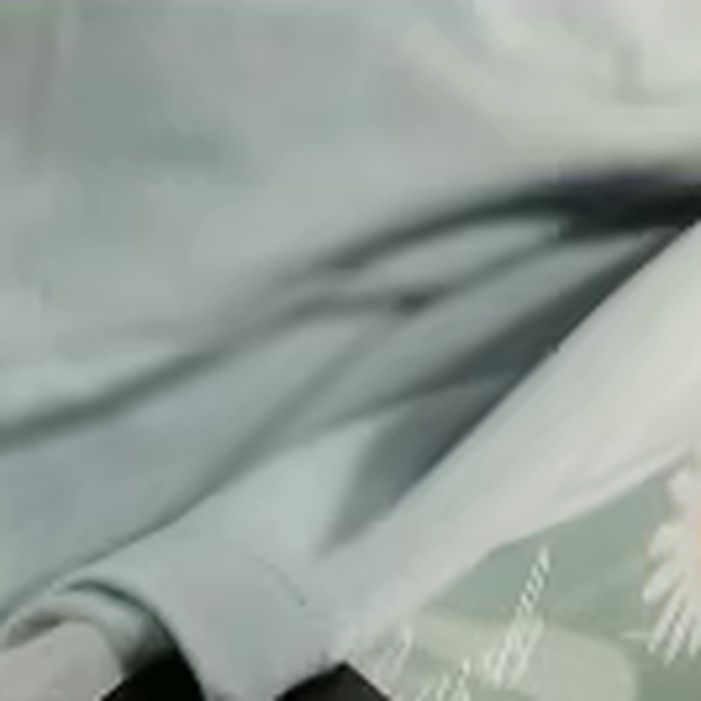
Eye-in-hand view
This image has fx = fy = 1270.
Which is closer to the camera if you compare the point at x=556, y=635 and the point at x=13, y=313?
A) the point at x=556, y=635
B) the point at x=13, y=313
B
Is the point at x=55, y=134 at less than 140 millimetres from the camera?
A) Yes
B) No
B
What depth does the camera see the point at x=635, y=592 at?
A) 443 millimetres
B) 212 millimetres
A
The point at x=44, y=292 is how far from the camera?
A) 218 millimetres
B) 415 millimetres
A
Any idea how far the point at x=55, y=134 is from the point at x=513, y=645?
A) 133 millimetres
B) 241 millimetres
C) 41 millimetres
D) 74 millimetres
B
